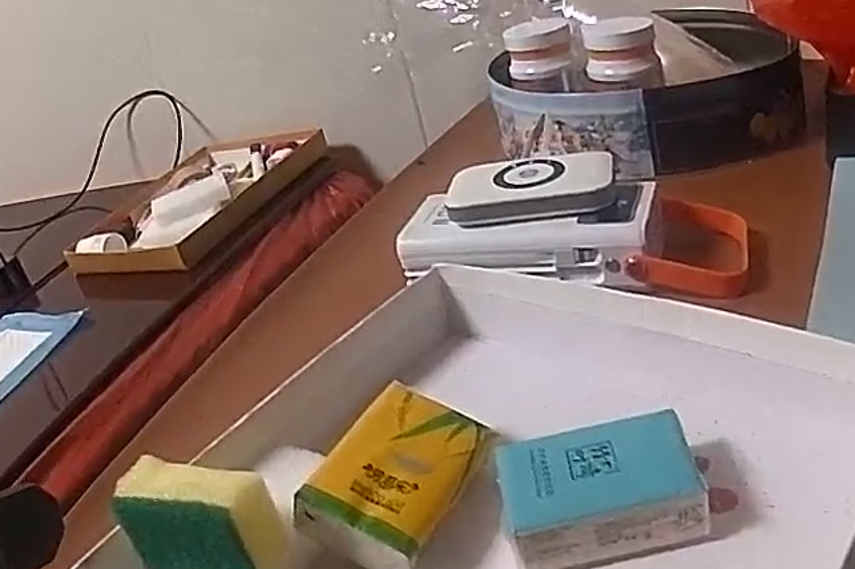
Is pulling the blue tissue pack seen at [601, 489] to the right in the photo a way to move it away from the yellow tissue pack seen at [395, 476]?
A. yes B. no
A
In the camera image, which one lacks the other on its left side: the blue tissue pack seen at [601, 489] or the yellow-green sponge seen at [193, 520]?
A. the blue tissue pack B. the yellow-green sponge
B
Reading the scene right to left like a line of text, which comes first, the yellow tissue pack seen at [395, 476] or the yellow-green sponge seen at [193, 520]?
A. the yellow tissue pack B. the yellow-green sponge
A
